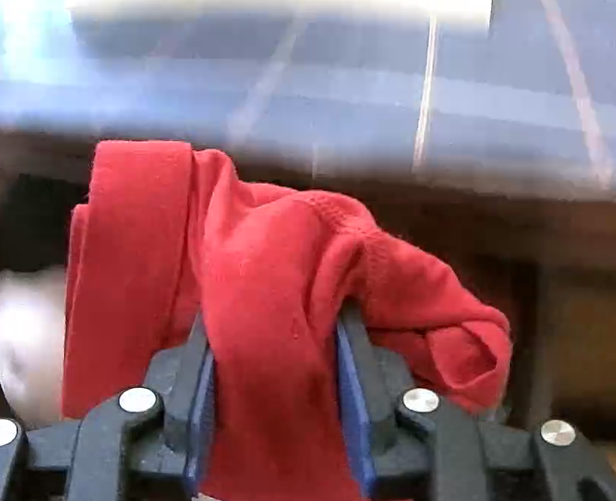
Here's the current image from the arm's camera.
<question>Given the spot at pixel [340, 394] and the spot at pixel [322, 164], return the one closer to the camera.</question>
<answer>the spot at pixel [340, 394]</answer>
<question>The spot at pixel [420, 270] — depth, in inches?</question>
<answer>4.5 inches</answer>
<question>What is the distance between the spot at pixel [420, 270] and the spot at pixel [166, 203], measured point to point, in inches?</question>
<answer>2.7 inches</answer>
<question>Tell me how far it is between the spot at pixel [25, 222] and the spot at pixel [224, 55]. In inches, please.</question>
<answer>8.2 inches</answer>
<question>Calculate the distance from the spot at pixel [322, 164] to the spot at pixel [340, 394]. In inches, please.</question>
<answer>5.3 inches</answer>
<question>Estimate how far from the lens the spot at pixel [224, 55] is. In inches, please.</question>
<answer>10.9 inches</answer>
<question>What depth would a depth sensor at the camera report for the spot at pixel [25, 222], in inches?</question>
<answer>12.7 inches</answer>
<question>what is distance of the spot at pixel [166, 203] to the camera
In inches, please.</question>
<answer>4.7 inches</answer>
